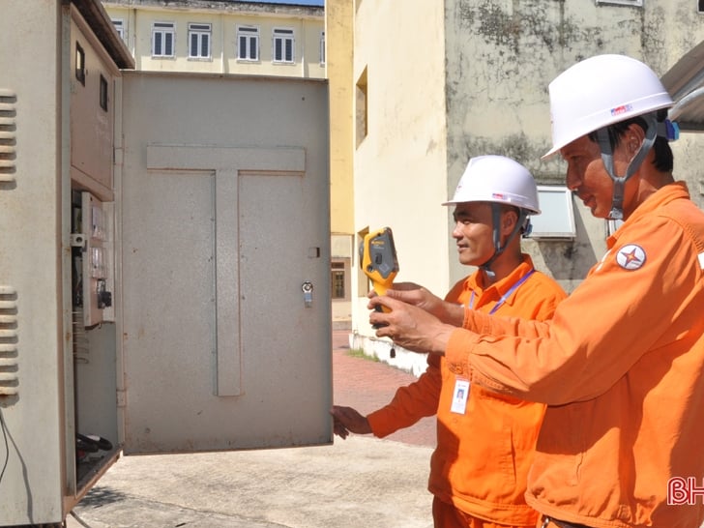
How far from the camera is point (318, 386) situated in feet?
9.38

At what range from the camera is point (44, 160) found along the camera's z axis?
1959 millimetres

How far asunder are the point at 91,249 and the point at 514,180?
1.54 metres

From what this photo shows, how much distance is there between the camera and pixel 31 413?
1949mm

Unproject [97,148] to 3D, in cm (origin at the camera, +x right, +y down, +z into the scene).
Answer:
(-89, -40, 254)

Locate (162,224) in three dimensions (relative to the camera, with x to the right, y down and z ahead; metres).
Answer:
(-0.72, -0.15, 2.78)

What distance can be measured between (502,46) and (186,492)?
294 inches

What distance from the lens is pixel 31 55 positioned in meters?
1.96

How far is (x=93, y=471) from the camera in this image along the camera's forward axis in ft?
7.79

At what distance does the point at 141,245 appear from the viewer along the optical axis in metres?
2.79

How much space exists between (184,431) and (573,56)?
9.11m

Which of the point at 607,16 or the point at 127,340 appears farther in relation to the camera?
the point at 607,16

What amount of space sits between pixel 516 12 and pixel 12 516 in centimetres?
975

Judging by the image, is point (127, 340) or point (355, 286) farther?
point (355, 286)

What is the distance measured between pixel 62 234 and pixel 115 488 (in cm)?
405

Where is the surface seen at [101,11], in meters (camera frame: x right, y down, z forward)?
(-0.80, -0.80, 2.33)

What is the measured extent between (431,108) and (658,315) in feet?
30.5

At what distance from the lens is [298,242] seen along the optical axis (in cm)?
282

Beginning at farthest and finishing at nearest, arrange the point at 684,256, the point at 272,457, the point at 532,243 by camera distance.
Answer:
the point at 532,243
the point at 272,457
the point at 684,256

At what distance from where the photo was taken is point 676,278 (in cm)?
155

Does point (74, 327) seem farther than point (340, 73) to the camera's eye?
No

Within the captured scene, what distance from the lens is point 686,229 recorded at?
62.2 inches

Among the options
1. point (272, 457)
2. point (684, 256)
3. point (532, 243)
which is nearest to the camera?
point (684, 256)
